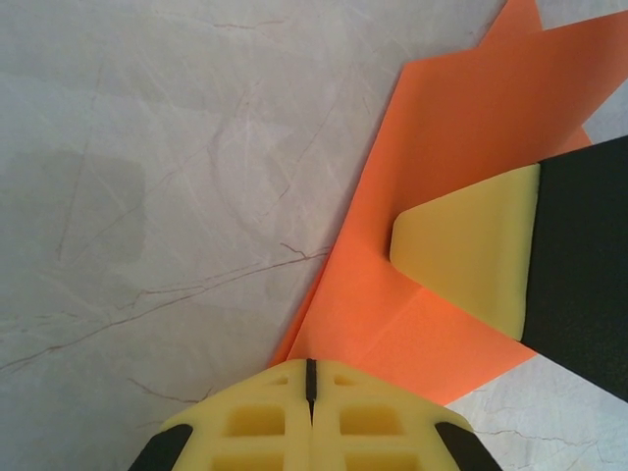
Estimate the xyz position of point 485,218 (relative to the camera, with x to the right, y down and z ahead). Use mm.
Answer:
(37, -4, 80)

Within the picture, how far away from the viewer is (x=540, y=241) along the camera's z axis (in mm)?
73

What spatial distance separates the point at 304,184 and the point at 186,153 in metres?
0.03

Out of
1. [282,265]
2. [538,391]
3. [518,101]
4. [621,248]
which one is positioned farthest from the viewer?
[538,391]

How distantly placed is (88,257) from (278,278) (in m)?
0.04

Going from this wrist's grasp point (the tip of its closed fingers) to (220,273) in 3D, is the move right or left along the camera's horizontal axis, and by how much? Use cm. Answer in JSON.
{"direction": "left", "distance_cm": 2.0}

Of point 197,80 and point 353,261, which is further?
point 353,261

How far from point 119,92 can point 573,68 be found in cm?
16.4

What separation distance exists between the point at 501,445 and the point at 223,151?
0.486 ft

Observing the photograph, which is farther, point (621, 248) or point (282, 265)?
point (282, 265)

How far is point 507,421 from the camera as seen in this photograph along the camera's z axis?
14.6 centimetres

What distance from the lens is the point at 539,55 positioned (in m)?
0.14

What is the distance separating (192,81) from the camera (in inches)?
3.06

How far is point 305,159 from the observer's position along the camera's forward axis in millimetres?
93

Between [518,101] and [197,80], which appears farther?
[518,101]

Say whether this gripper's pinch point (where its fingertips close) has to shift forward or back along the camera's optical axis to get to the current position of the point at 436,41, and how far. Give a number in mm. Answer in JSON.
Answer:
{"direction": "forward", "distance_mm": 21}

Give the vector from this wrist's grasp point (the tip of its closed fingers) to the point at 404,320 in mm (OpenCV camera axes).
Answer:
(28, -11, 21)

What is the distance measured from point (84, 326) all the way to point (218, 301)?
1.00 inches

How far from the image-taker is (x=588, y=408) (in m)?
0.18

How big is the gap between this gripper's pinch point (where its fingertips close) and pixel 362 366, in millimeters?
20

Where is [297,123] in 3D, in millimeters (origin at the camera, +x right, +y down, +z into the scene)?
(-3, -27, 91)

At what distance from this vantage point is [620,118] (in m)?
0.18

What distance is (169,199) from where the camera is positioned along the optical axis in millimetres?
76

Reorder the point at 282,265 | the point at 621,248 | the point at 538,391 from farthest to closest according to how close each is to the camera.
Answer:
1. the point at 538,391
2. the point at 282,265
3. the point at 621,248

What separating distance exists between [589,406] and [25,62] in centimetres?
24.4

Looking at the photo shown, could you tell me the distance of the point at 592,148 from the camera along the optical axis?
6.9 cm

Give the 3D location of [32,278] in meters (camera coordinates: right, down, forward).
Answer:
(-0.047, 0.007, 0.065)
